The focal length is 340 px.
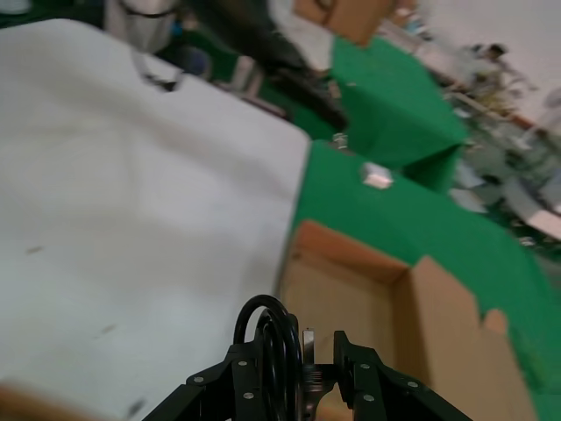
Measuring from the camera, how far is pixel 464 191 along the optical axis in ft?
9.71

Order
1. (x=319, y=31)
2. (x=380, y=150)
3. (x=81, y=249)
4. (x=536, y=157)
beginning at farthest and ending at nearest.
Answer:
(x=536, y=157) → (x=319, y=31) → (x=380, y=150) → (x=81, y=249)

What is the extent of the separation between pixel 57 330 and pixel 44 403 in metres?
0.06

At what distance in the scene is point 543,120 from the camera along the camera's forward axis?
547.8 cm

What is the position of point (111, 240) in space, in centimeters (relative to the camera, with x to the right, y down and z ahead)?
(-19.6, 3.2, 39.3)

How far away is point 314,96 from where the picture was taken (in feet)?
1.28

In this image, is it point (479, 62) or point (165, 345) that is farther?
point (479, 62)

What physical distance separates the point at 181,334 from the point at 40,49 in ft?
1.87

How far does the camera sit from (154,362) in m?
0.32

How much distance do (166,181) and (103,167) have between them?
3.32 inches

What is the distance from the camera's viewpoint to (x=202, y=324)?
1.210ft

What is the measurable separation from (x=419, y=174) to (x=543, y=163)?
4.47m

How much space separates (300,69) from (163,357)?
335 millimetres

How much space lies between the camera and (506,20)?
4.83 meters

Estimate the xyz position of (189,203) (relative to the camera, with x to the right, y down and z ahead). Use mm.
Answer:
(-131, -13, 485)

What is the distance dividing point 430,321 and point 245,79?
1.11 m

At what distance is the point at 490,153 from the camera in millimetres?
4173

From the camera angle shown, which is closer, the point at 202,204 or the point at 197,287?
the point at 197,287

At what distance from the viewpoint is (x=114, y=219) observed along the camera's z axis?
1.360ft

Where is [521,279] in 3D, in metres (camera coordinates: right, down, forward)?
(0.512, 0.142, 0.726)

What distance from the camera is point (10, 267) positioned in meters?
0.33

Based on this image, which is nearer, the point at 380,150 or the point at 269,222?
the point at 269,222

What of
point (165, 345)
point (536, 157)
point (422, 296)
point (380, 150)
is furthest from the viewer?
point (536, 157)
